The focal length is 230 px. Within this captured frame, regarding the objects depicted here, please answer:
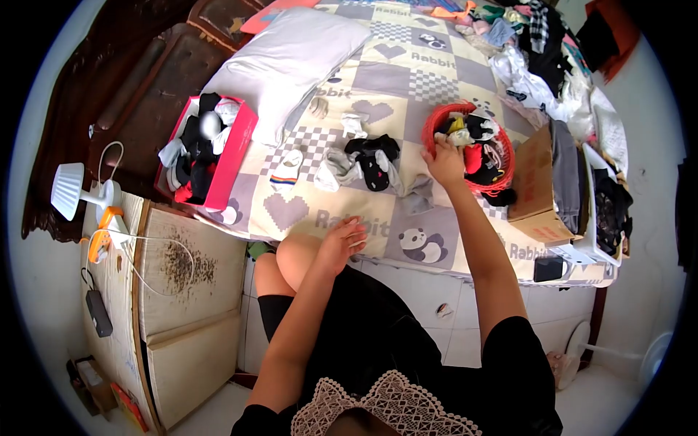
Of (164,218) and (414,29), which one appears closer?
(164,218)

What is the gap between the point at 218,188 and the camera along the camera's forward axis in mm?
502

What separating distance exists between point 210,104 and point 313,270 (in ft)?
1.72

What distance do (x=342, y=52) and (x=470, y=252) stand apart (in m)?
0.74

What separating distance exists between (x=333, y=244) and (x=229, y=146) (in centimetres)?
36.7

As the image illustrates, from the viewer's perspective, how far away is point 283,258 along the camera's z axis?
0.48 meters

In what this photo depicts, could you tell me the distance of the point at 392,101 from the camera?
649mm

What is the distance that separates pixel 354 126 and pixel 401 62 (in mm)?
393

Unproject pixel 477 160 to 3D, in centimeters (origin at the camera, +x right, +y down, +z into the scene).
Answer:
(30.5, -13.3, 46.6)

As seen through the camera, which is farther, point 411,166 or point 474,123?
point 411,166

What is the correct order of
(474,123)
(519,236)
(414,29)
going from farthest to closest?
(414,29), (519,236), (474,123)

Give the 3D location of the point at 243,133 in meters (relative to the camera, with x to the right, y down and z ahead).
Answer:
(-0.294, -0.226, 0.541)

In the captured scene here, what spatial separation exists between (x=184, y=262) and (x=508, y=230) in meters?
0.97

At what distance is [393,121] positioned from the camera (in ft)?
2.08

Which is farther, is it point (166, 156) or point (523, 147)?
point (523, 147)

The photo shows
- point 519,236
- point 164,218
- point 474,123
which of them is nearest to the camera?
point 164,218

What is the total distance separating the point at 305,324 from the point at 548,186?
2.032ft

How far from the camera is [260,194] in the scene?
0.57 m

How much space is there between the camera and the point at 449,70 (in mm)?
685

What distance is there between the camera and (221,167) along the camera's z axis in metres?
0.49

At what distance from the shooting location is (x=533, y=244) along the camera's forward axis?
54.1cm

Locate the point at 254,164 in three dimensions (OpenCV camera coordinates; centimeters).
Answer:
(-27.7, -14.8, 59.6)

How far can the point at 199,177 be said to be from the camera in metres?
0.45
